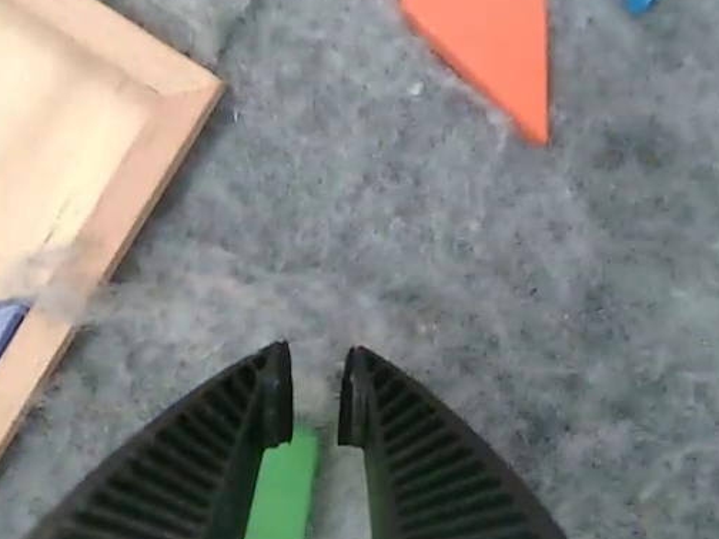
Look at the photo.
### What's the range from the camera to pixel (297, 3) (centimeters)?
That's 16 centimeters.

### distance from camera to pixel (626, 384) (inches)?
Roughly 7 inches from the viewpoint.

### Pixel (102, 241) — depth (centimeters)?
14 centimeters.

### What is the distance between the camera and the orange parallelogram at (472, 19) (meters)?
Somewhere near 0.16 meters.

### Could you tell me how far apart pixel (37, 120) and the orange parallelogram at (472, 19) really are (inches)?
Roughly 4 inches.

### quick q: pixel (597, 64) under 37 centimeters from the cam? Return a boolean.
true

